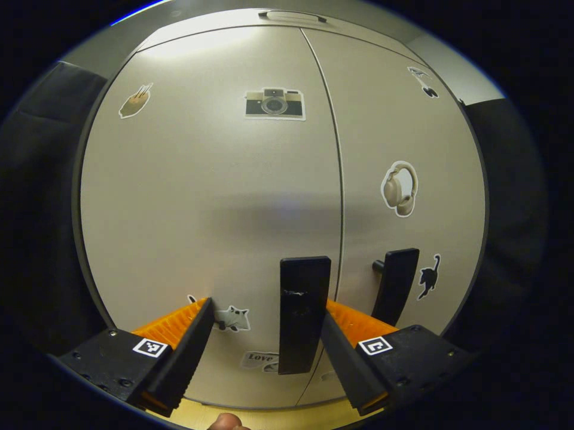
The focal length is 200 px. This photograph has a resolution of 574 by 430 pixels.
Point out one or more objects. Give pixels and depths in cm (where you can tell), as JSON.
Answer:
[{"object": "handle", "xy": [291, 13]}, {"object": "grey shoe cabinet", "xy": [214, 197], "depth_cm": 13.0}]

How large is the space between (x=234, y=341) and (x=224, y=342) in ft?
0.03

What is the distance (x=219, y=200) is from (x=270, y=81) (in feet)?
0.44

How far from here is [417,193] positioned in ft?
0.52

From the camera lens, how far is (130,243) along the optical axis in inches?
4.72

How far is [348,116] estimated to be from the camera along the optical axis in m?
0.15

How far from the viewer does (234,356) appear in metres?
0.14

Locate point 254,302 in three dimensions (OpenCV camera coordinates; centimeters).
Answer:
(-2.4, 7.9, 13.6)

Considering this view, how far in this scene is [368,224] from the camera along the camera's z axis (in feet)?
0.49

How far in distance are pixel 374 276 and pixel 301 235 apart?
0.274ft

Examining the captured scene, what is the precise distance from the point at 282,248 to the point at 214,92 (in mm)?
164

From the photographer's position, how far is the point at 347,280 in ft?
0.49

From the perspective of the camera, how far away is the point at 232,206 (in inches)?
5.22

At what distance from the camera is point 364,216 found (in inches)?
5.84

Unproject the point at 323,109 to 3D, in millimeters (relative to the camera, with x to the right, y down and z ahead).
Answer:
(35, -104, 143)
